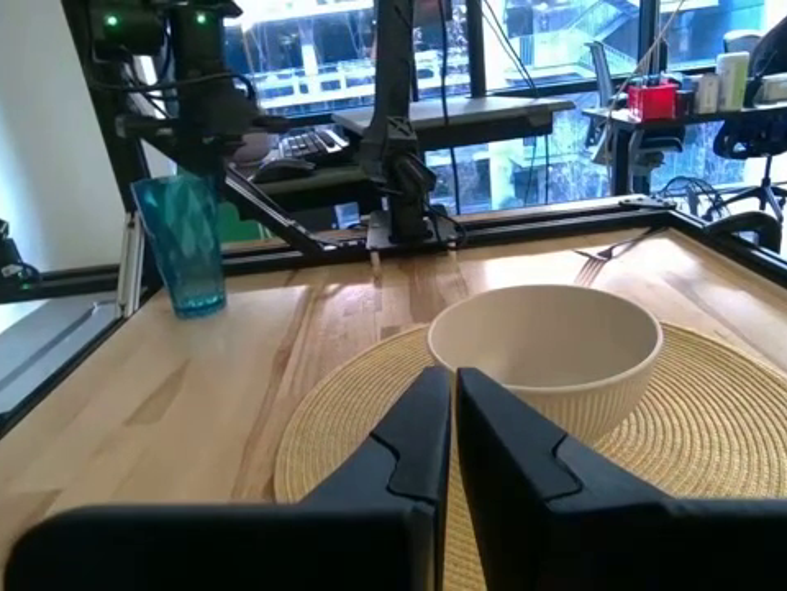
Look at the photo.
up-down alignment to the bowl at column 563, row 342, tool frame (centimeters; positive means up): -11.5
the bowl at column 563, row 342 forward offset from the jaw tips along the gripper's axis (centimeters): 26.0
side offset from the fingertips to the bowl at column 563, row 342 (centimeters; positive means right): +10.3
